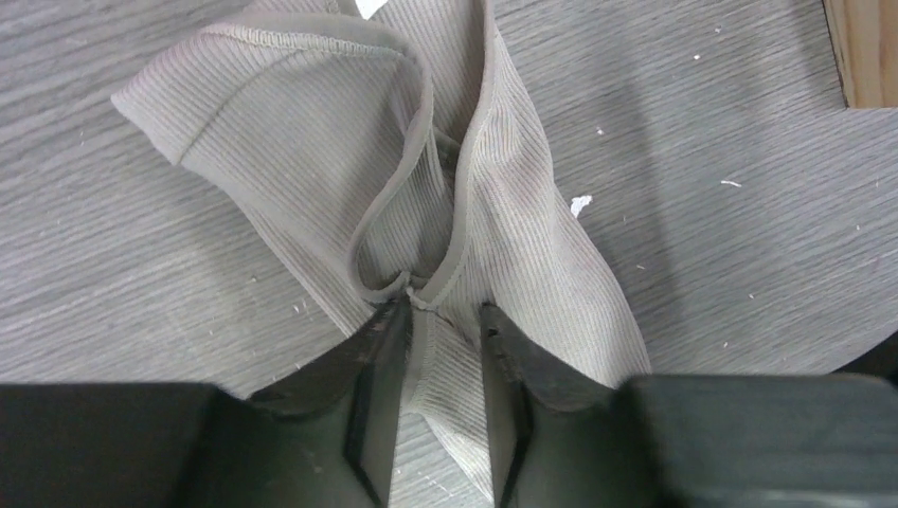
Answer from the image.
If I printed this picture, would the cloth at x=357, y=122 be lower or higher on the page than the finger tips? higher
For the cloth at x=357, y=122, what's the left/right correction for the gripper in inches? left by 1.1 in
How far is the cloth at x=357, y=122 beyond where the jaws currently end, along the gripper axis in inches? 1.9 in
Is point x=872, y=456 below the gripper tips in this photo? yes
